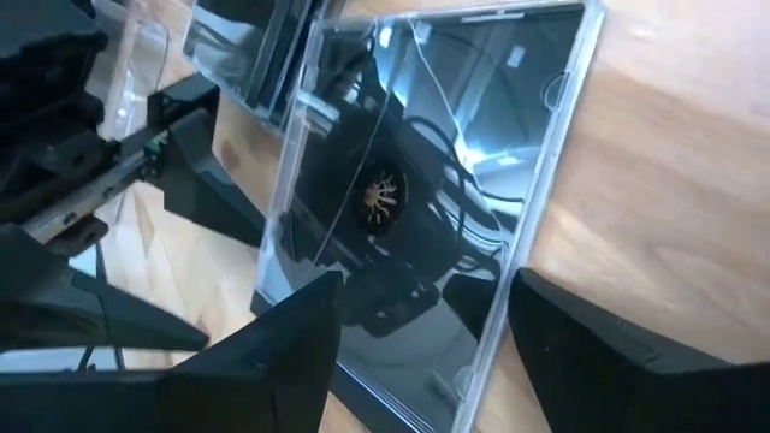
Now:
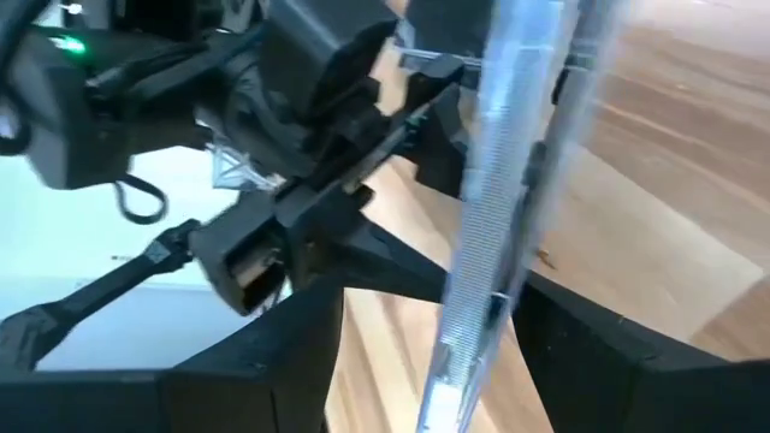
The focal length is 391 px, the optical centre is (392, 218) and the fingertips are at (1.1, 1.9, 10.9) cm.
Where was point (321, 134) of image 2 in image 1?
[5, 160]
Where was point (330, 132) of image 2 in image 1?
[15, 159]
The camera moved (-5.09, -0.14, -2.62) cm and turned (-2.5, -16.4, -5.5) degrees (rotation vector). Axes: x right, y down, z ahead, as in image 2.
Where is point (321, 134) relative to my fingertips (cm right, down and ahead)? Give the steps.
Match in image 1: (5, 160)
Lens distortion: small
Corrected for the turn = (5, 160) rotated by (2.5, 16.4, 5.5) degrees = (185, 130)
Disparity in x = 185 − 321 = -136 px
Pixels from centre = 185 − 392 = -207 px
Depth = (focal length × move right − pixels from centre × move ahead) ÷ disparity = (391 × (-5.09) − (-207) × (-2.62)) ÷ (-136) = (-1990.19 − 542.34) ÷ (-136) = -2532.53 ÷ (-136) = 18.6 cm
Right of the camera = (x − centre x) × depth ÷ focal length = (321 − 392) × 18.6 ÷ 391 = -3.4 cm
Down from the camera = (y − centre y) × depth ÷ focal length = (134 − 218) × 18.6 ÷ 391 = -4.0 cm
Offset = (right, down, depth) − fingertips = (-3.4, -4.0, 18.6) − (1.1, 1.9, 10.9) = (-4.5, -5.9, 7.7) cm
Would the fingertips close on that exact spot? no
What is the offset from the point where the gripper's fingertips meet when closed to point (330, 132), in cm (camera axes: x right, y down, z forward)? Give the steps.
Match in image 1: (15, 159)
Lens distortion: small
Corrected for the turn = (15, 159) rotated by (2.5, 16.4, 5.5) degrees = (192, 129)
Disparity in x = 192 − 330 = -138 px
Pixels from centre = 192 − 392 = -200 px
Depth = (focal length × move right − pixels from centre × move ahead) ÷ disparity = (391 × (-5.09) − (-200) × (-2.62)) ÷ (-138) = (-1990.19 − 524) ÷ (-138) = -2514.19 ÷ (-138) = 18.2 cm
Right of the camera = (x − centre x) × depth ÷ focal length = (330 − 392) × 18.2 ÷ 391 = -2.9 cm
Down from the camera = (y − centre y) × depth ÷ focal length = (132 − 218) × 18.2 ÷ 391 = -4.0 cm
Offset = (right, down, depth) − fingertips = (-2.9, -4.0, 18.2) − (1.1, 1.9, 10.9) = (-4.0, -5.9, 7.3) cm
Would the fingertips close on that exact spot? no
